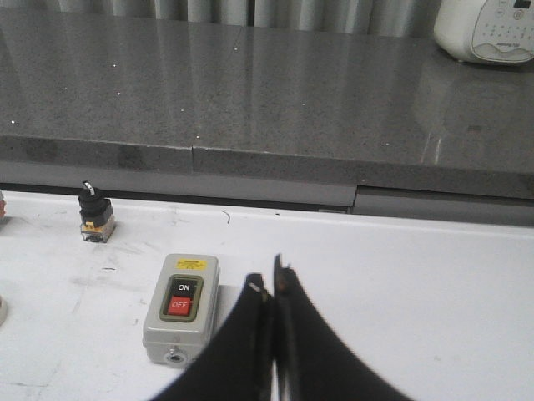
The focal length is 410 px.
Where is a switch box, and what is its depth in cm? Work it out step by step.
Position in the image: (178, 322)
Endpoints: (172, 365), (188, 254)
Size in pixels = sqrt((188 - 172)^2 + (365 - 254)^2) = 112 px
Physical size ≈ 10.6 cm
Distance = focal length * physical size / size in pixels = 410 * 10.6 / 112 = 38.8 cm
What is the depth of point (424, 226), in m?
0.569
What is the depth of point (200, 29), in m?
0.968
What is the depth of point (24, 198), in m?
0.570
